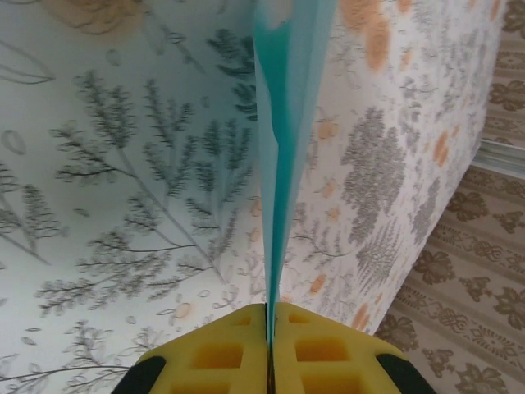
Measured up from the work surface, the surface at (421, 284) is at 1.5cm.
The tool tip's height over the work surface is 6.4cm.
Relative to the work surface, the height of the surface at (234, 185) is 0.0cm.
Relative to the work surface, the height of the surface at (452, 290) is 6.2cm.
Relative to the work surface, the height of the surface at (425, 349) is 6.9cm.
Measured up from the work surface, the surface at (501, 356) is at 15.9cm.
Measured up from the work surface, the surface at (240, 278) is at 0.0cm.
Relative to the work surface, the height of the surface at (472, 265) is 7.3cm.
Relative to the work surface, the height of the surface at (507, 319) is 14.7cm.
